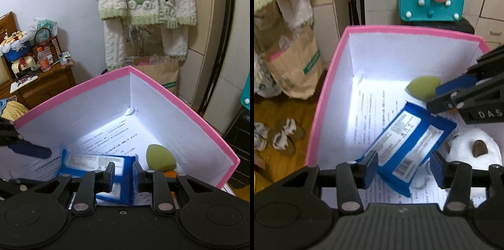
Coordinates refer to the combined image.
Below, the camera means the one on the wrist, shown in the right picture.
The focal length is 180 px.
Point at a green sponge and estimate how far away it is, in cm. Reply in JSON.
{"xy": [423, 87], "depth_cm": 26.8}
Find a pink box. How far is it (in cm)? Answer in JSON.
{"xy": [323, 108], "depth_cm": 14.5}
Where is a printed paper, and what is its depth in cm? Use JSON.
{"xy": [368, 112], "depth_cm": 26.5}
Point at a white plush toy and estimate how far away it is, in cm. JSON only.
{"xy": [474, 151], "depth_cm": 16.1}
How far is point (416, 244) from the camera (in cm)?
3.9
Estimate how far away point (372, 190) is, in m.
0.20
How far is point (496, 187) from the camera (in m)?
0.07
